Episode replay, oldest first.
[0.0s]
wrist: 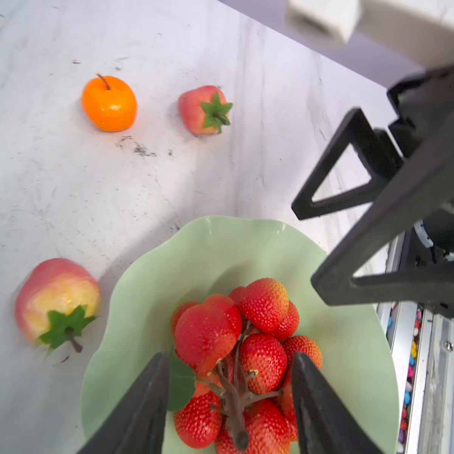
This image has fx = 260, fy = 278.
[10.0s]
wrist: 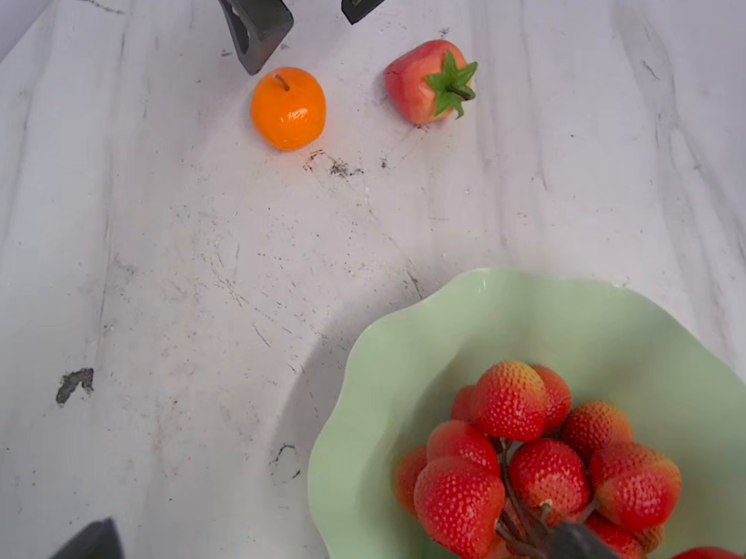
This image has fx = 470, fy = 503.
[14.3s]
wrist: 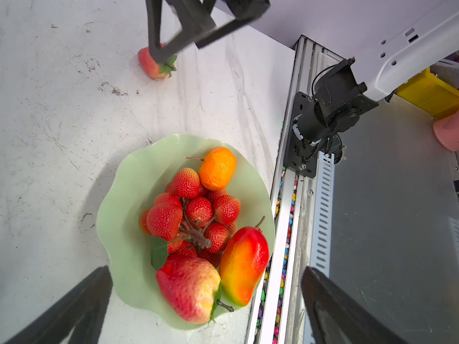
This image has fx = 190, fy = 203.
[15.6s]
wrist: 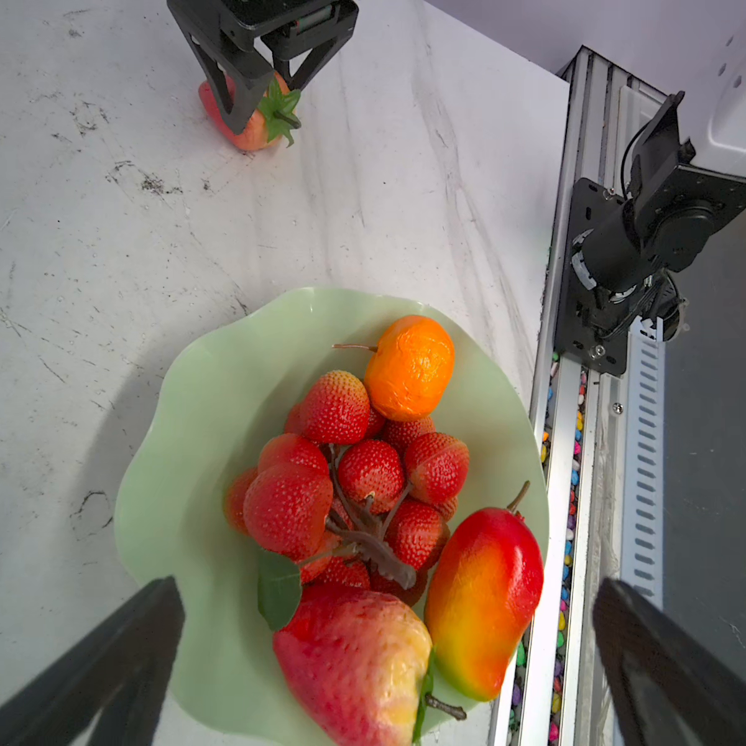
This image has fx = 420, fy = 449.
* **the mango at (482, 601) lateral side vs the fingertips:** Right.
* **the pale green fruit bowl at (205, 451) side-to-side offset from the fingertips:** 0.100 m to the left.
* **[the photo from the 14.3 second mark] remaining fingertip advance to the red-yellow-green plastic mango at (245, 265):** 0.089 m.
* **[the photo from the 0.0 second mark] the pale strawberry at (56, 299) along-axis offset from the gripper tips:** 0.089 m.
